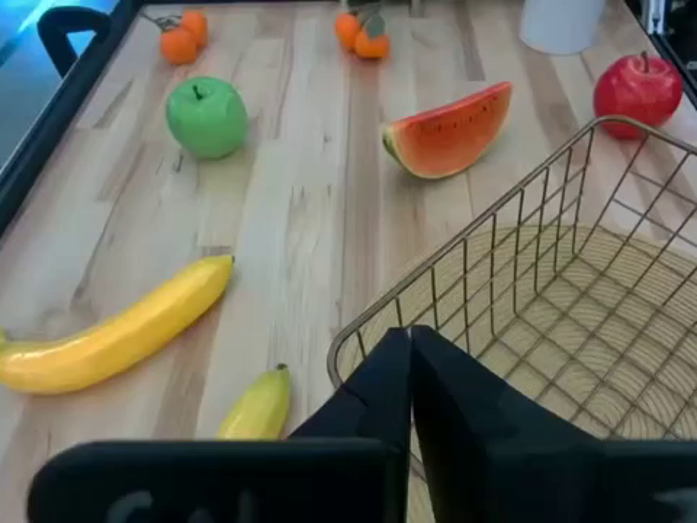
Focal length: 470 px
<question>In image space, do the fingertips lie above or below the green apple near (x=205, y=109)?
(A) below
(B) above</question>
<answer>A</answer>
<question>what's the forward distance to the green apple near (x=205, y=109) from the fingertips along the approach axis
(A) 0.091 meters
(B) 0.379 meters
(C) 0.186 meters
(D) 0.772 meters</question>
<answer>B</answer>
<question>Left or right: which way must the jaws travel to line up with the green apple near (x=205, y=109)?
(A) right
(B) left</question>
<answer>B</answer>
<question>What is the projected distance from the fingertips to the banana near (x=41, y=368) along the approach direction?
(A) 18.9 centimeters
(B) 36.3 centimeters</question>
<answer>A</answer>
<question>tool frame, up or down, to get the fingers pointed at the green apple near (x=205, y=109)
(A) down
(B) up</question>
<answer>B</answer>
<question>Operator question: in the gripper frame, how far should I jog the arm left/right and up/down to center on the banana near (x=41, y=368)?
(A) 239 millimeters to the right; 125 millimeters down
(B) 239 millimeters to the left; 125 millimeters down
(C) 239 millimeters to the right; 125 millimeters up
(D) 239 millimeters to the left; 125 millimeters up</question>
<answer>B</answer>
